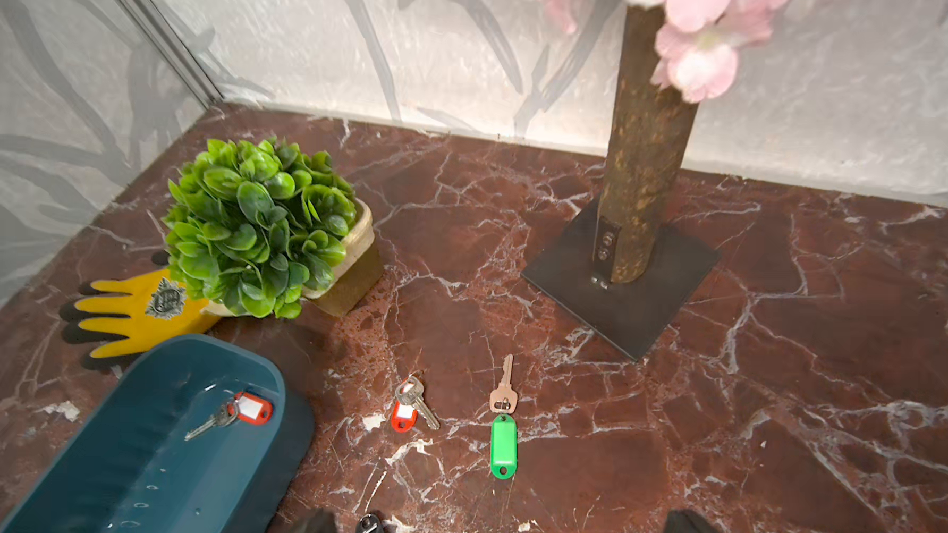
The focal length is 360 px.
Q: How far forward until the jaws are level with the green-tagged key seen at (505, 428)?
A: I'd say 17.5 cm.
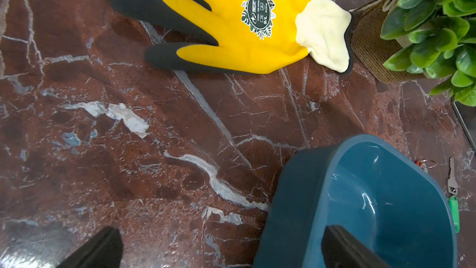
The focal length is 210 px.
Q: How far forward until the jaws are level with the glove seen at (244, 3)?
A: I'd say 13.6 cm.
